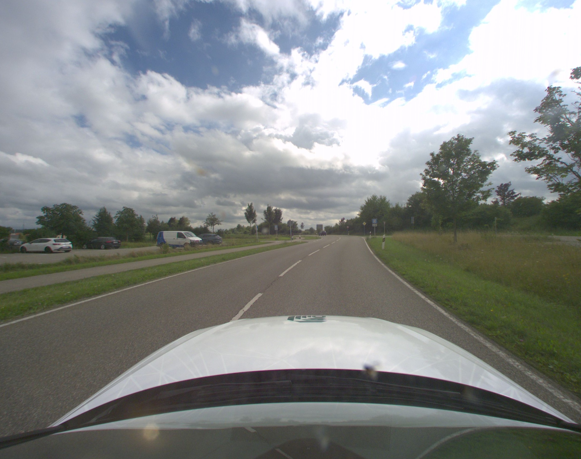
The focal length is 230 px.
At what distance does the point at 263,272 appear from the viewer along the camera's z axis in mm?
8351

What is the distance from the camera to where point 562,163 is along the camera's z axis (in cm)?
720

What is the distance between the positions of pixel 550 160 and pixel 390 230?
43767 mm

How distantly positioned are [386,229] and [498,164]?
3780cm

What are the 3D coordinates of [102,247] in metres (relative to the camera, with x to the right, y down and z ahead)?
(-21.41, 2.03, 28.23)

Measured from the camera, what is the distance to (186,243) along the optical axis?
2357 centimetres

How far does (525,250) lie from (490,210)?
29.8m

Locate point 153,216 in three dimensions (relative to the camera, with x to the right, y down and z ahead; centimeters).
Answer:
(-2523, -230, 4494)

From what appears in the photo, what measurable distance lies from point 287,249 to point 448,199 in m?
11.8

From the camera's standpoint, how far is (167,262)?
13.4 m

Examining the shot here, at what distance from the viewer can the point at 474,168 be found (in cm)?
1406

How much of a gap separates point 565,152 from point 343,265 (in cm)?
793

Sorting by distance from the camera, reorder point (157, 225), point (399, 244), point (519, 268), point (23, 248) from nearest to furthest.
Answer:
1. point (519, 268)
2. point (399, 244)
3. point (23, 248)
4. point (157, 225)

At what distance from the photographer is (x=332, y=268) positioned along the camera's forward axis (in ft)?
28.9

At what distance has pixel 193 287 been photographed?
629 cm

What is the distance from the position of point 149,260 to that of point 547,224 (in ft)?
141

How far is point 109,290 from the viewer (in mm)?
6132

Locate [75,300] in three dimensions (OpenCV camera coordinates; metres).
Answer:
(-4.71, 1.53, 5.46)

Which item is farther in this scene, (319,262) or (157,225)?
(157,225)

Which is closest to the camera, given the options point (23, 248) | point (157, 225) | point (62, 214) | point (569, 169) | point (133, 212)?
point (569, 169)

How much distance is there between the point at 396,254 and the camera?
12862 millimetres

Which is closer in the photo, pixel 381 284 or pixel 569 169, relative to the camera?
pixel 381 284

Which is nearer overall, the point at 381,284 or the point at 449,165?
the point at 381,284
